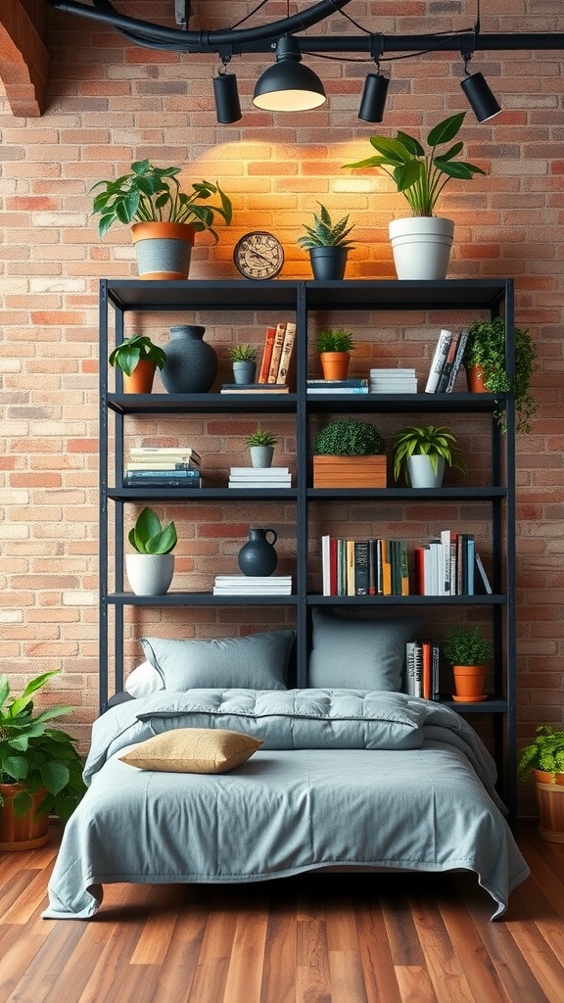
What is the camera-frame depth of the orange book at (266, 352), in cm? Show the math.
Edges: (271, 327), (262, 384)
Physical size across the view ≈ 23.4 cm
Apparent size = √((271 - 262)² + (384 - 327)²) = 58 px
Focal length ≈ 1070 px
Distance = focal length × physical size / apparent size = 1070 × 23.4 / 58 = 431.7 cm
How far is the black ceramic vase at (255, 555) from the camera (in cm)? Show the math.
Edges: (257, 527), (257, 576)
Physical size across the view ≈ 19.9 cm
Apparent size = 576 - 527 = 49 px
Distance = focal length × physical size / apparent size = 1070 × 19.9 / 49 = 434.6 cm
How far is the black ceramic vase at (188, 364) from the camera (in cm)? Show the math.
Edges: (188, 325), (188, 393)
Physical size across the view ≈ 27.8 cm
Apparent size = 393 - 325 = 68 px
Distance = focal length × physical size / apparent size = 1070 × 27.8 / 68 = 437.4 cm
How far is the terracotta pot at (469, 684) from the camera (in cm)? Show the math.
Edges: (469, 665), (469, 702)
Physical size across the view ≈ 14.8 cm
Apparent size = 702 - 665 = 37 px
Distance = focal length × physical size / apparent size = 1070 × 14.8 / 37 = 428.0 cm
